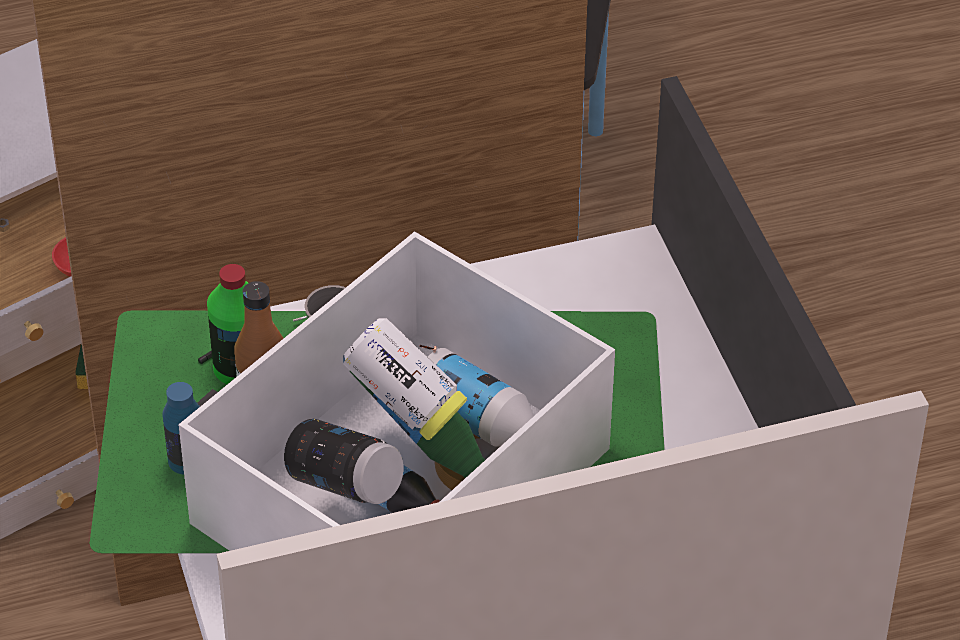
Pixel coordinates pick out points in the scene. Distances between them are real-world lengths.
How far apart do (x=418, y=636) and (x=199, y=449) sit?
40.1 cm

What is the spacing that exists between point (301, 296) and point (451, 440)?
0.811 metres

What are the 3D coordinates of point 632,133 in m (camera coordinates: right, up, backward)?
(0.279, 0.342, -4.988)

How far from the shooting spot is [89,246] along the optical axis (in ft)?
12.051

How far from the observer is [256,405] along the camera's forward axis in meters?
3.108

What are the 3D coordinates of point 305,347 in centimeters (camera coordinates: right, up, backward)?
(-20.1, -3.2, -313.4)

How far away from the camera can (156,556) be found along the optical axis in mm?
4163

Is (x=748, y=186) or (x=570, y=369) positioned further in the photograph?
(x=748, y=186)

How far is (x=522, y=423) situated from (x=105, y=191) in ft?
2.570

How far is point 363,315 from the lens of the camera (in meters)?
3.206

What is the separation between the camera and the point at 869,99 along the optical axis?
5056mm

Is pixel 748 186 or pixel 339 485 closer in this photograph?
pixel 339 485

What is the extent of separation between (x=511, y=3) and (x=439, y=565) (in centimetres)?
113.4

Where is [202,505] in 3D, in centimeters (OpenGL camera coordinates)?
(-31.4, -21.0, -308.1)

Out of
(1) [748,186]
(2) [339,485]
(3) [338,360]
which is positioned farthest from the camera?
(1) [748,186]

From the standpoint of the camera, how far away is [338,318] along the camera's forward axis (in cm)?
316.3

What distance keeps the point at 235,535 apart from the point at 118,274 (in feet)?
2.480

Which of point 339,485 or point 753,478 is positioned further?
point 339,485

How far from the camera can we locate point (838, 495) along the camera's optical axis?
2.793 m

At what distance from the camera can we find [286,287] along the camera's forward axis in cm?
384.0

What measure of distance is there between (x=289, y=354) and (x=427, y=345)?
261 millimetres

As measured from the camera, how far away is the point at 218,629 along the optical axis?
3024 mm

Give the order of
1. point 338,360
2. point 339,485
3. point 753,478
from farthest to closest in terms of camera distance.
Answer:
point 338,360 > point 339,485 > point 753,478
